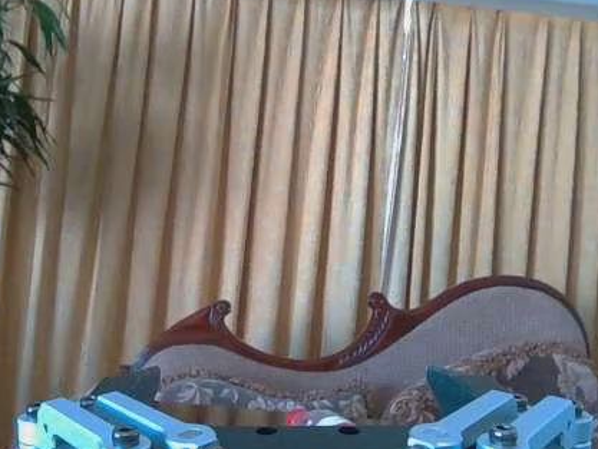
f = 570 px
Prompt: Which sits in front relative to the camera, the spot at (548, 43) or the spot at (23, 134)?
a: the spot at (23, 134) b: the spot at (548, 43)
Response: a

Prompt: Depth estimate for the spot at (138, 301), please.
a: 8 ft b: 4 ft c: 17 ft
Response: a

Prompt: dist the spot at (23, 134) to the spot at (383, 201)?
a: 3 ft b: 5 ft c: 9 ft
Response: b

